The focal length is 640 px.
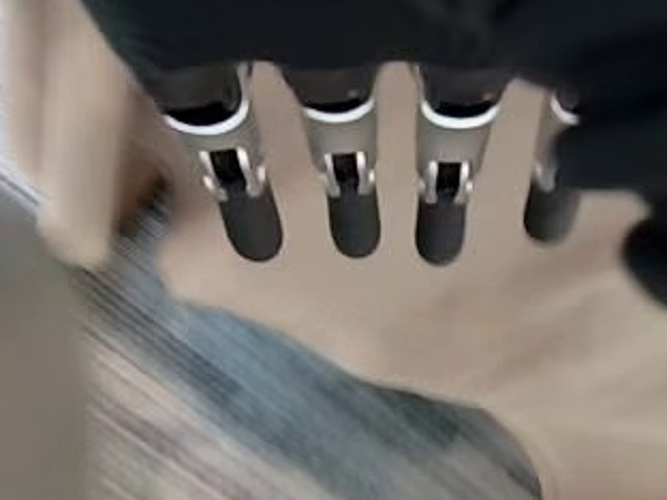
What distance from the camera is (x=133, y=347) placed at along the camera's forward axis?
58.9 centimetres

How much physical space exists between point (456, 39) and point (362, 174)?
7.8 centimetres

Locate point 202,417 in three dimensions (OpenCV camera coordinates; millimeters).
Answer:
(-123, 159, 607)

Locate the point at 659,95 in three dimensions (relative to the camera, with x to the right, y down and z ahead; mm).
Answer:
(32, -15, 62)

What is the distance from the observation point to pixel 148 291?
58.6 cm

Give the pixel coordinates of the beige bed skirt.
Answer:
[616,398]

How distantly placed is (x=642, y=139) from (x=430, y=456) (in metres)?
0.641

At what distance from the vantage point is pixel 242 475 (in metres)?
0.615

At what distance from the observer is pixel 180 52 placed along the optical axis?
94 millimetres

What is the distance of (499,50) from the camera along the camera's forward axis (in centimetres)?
7.4

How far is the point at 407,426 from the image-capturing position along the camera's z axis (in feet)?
2.144

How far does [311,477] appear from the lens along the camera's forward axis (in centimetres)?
63.4

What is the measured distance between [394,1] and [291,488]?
61.2 centimetres

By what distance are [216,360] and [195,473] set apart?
0.351 ft

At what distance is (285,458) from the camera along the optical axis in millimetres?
628
